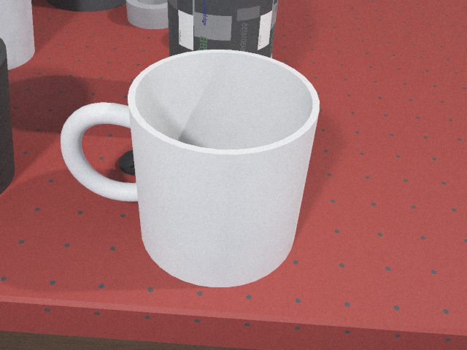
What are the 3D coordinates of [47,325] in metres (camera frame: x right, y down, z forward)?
(-0.092, 0.075, 0.251)

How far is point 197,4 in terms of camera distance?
275 mm

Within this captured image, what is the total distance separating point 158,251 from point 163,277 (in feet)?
0.046

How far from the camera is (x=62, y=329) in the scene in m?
0.252

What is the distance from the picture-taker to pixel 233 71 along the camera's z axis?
0.857 feet

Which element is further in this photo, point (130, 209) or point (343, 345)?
point (130, 209)

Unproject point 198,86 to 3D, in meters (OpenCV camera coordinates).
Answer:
(-0.018, -0.046, 0.265)

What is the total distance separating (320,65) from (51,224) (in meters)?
0.255

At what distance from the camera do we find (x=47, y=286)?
0.800ft

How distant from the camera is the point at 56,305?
239mm

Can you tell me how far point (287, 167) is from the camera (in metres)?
0.210

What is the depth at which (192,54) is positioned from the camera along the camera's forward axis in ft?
0.824

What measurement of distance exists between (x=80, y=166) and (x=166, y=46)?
0.211 metres

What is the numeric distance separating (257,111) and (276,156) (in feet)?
0.248

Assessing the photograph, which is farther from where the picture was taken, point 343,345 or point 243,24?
point 243,24

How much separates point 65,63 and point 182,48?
0.147 meters

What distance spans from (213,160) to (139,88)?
59 millimetres

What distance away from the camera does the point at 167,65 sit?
246mm

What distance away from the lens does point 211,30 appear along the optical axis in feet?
0.928

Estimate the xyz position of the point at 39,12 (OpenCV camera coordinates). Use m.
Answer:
(-0.180, -0.151, 0.470)
